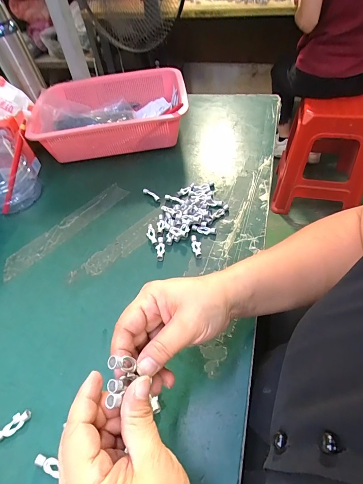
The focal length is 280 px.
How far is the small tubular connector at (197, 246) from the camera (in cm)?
40.2
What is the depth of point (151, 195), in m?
0.478
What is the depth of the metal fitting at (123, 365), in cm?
21.0
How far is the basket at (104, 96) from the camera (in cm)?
58.9
